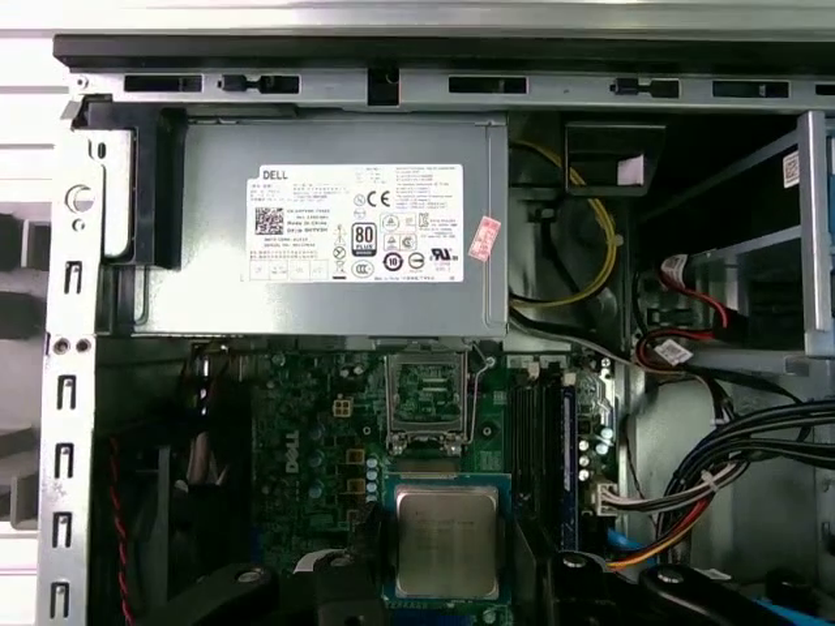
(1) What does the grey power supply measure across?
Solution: 79 mm
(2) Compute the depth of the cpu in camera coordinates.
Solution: 145 mm
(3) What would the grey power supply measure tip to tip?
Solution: 115 mm
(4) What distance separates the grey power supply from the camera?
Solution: 184 mm
